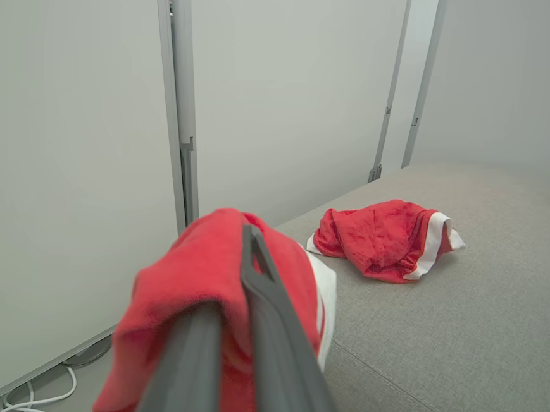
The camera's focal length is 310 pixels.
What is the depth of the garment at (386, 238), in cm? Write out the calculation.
Physical size ≈ 18.5 cm
Opposite edges: (322, 218), (439, 255)
Size in the image = sqrt((439 - 322)^2 + (255 - 218)^2) = 123 px
Depth = focal length * physical size / size in the image = 310 * 18.5 / 123 = 46.6 cm
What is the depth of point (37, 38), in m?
0.47
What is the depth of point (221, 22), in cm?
67.6
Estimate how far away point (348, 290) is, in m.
0.45
